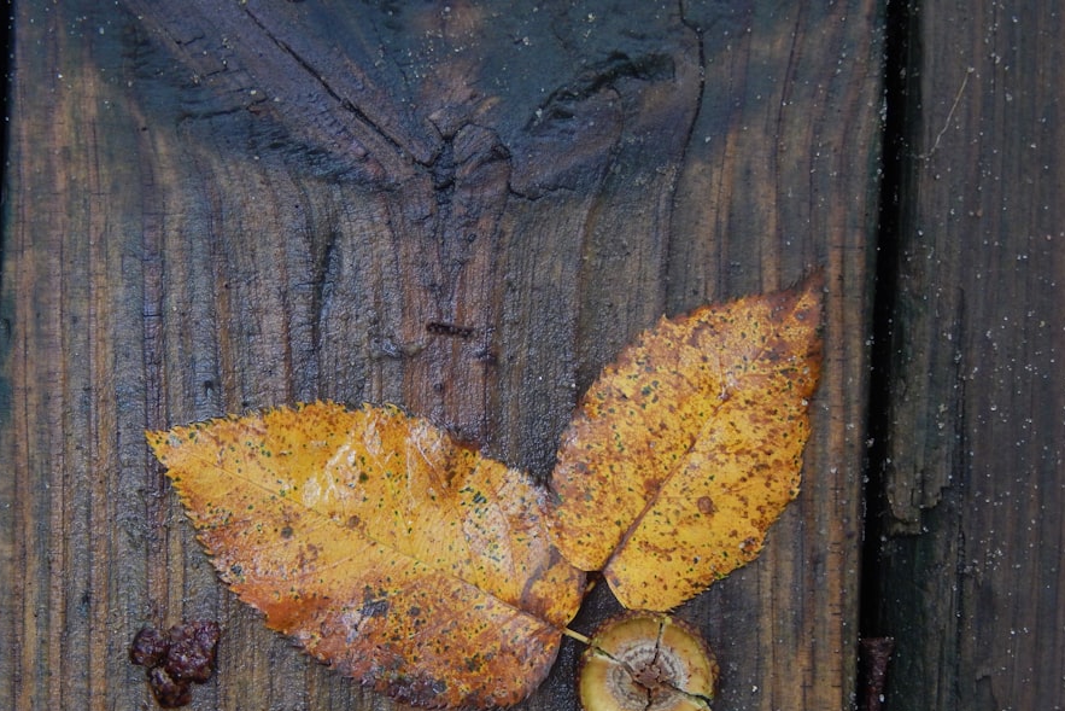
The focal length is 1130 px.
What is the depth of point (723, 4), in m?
0.182
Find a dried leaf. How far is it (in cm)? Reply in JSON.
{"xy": [379, 548], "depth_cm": 17.9}
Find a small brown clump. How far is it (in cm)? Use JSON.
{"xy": [176, 658], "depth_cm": 18.3}
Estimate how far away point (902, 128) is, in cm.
18.4
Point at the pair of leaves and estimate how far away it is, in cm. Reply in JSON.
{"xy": [496, 537], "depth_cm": 17.9}
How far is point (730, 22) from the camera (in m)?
0.182
